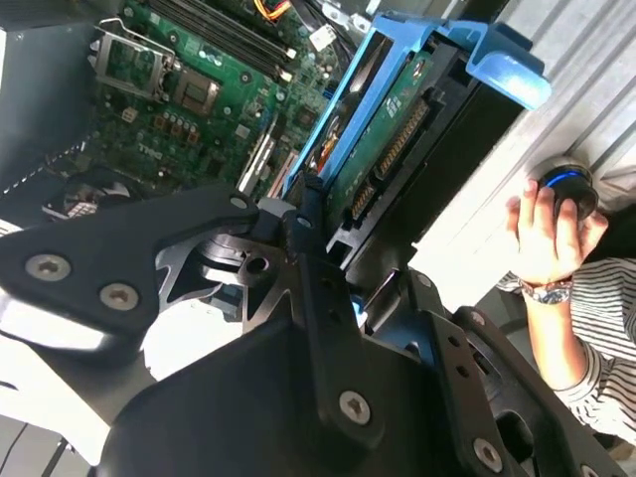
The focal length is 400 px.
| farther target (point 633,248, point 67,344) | point 633,248 |
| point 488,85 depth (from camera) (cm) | 10.3 |
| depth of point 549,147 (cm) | 44.7 |
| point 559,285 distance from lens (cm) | 50.2 |
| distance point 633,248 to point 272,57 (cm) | 69.2 |
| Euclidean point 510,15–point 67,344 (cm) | 45.1 |
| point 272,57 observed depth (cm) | 37.5 |
